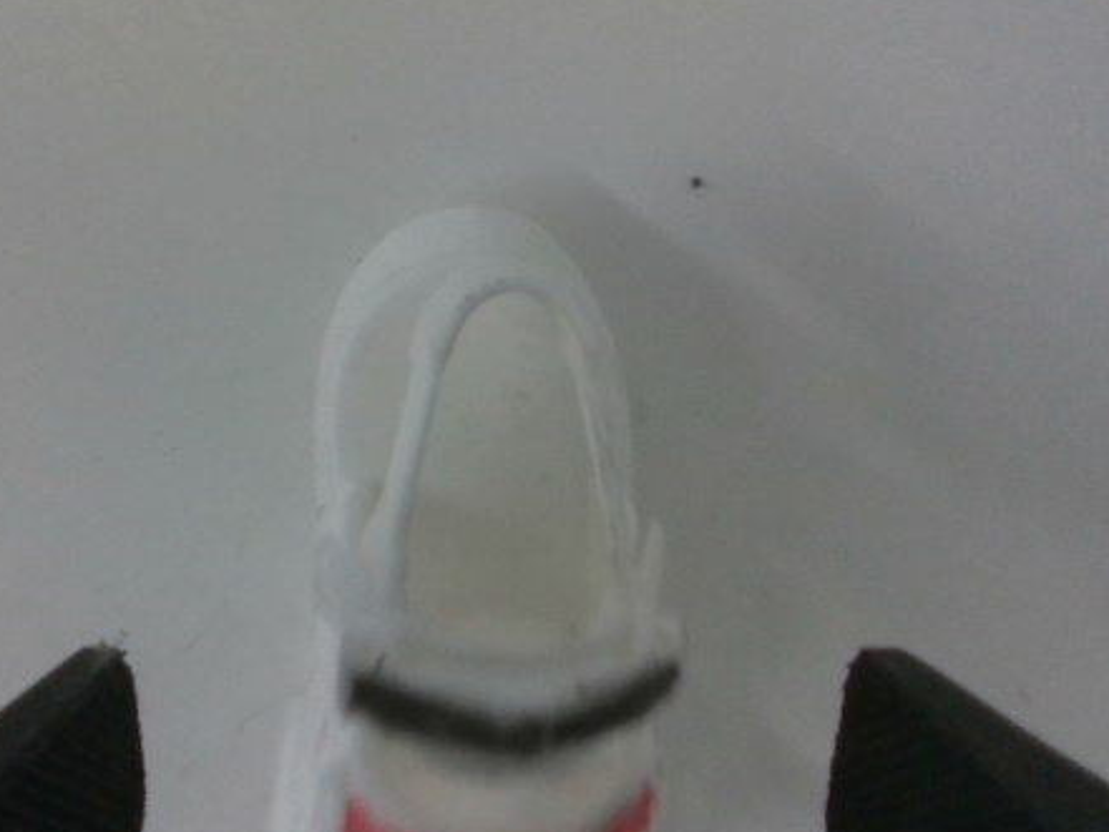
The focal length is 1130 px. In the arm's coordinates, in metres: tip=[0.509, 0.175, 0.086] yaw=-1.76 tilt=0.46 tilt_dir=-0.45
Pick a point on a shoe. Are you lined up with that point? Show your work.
Shoe: at (486, 612)
Going straight down, the gripper lands at: (421, 689)
Error right in the picture ≈ 0.011 m
Error up in the picture ≈ 0.010 m
Picture right, in the arm's axes = (cos(yaw), sin(yaw)) = (cos(-1.76), sin(-1.76)) = (-0.188, -0.982)
Picture up, in the arm's axes = (-sin(yaw), cos(yaw)) = (0.982, -0.188)
Move = error right × picture right + error up × picture up = 0.011 × (-0.188, -0.982) + 0.010 × (0.982, -0.188) = (0.008, -0.013) m
Goal = tip + move = (0.509, 0.175) + (0.008, -0.013) = (0.517, 0.162) m
Distance to move = √(0.008² + (-0.013)²) = 0.015 m
Lined up (within 0.02 m)? 0.015 < 0.02, so yes
